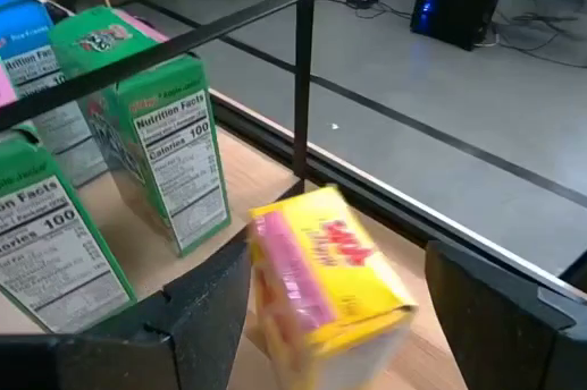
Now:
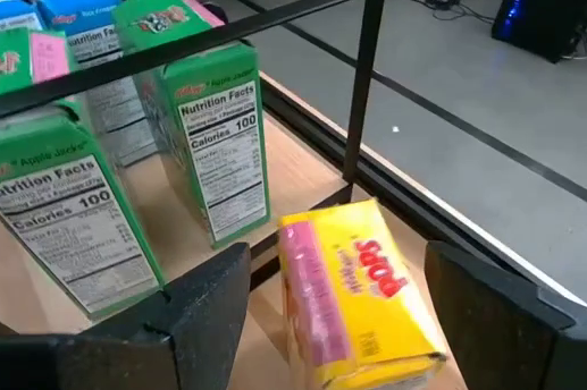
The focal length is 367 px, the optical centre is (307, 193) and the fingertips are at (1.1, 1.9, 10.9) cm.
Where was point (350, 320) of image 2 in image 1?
[328, 290]
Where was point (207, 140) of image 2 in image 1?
[164, 150]
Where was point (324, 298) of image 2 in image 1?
[301, 276]
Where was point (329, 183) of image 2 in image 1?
[282, 180]
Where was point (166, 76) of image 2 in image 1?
[119, 92]
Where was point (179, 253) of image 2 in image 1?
[144, 267]
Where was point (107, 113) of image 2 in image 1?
[50, 137]
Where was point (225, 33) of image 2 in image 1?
[173, 47]
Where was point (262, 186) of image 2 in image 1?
[220, 190]
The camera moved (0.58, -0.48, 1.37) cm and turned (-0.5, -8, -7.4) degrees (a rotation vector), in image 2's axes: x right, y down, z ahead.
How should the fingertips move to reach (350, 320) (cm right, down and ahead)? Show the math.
Match in image 1: (328, 290)
Lens distortion: small
Without the rotation = (328, 290) rotated by (0.5, 8, 7.4) degrees = (367, 293)
Parallax in y = 293 - 320 = -27 px
Pixels from centre = 293 - 193 = 100 px
Depth = (focal length * move down - pixels from centre * move ahead) / parallax = (367 * (-0.48) - 100 * 1.37) / (-27) = (-176.16 - 137) / (-27) = -313.16 / (-27) = 11.6 cm
Right of the camera = (x - centre x) * depth / focal length = (350 - 307) * 11.6 / 367 = 1.4 cm
Down from the camera = (y - centre y) * depth / focal length = (320 - 193) * 11.6 / 367 = 4.0 cm
From the fingertips = (right, down, depth) - fingertips = (1.4, 4.0, 11.6) - (1.1, 1.9, 10.9) = (0.3, 2.1, 0.7) cm
Is that point where the fingertips would close? no
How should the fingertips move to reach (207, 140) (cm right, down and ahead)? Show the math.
Match in image 1: (164, 150)
Lens distortion: small
Without the rotation = (164, 150) rotated by (0.5, 8, 7.4) degrees = (227, 134)
Parallax in x = 227 - 207 = 20 px
Pixels from centre = 227 - 307 = -80 px
Depth = (focal length * move right - pixels from centre * move ahead) / parallax = (367 * 0.58 - (-80) * 1.37) / 20 = (212.86 - (-109.6)) / 20 = 322.46 / 20 = 16.1 cm
Right of the camera = (x - centre x) * depth / focal length = (207 - 307) * 16.1 / 367 = -4.4 cm
Down from the camera = (y - centre y) * depth / focal length = (140 - 193) * 16.1 / 367 = -2.3 cm
From the fingertips = (right, down, depth) - fingertips = (-4.4, -2.3, 16.1) - (1.1, 1.9, 10.9) = (-5.5, -4.2, 5.2) cm
Is that point where the fingertips would close? no
